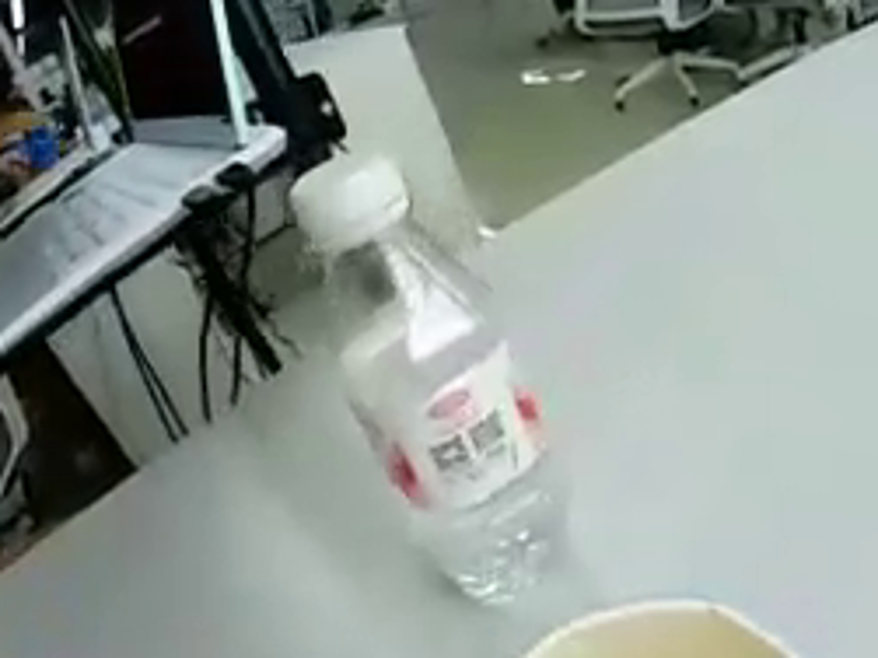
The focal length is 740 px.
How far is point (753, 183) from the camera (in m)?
0.474
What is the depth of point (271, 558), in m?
0.357
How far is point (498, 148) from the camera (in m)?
2.865
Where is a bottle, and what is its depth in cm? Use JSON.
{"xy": [442, 418], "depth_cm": 22.3}
